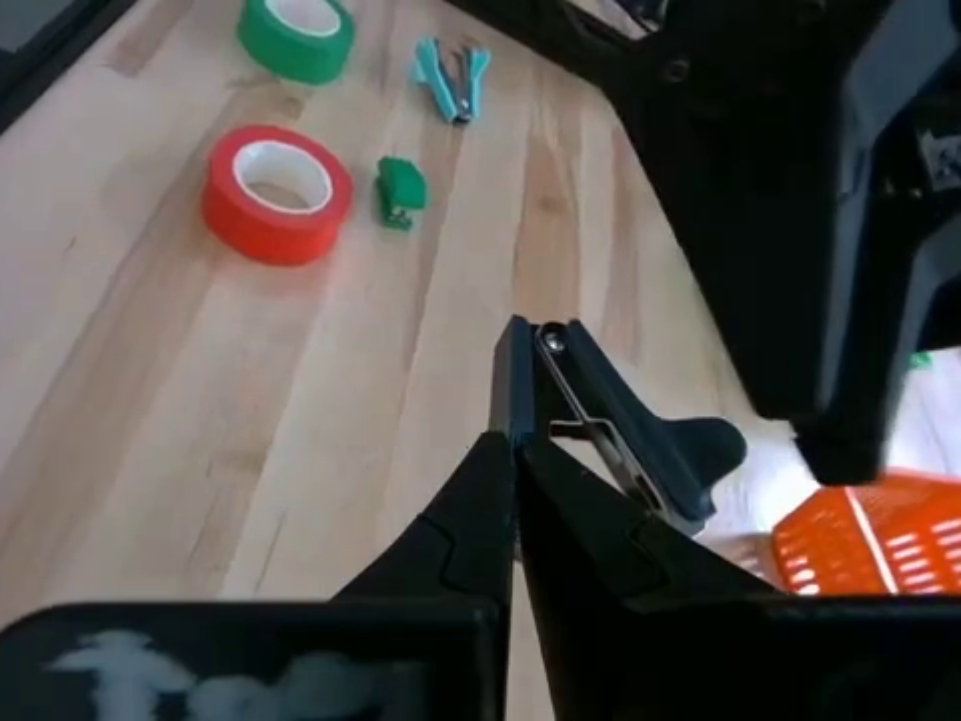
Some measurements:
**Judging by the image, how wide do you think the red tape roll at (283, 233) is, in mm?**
About 57 mm.

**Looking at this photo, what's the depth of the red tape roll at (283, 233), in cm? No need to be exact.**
About 27 cm.

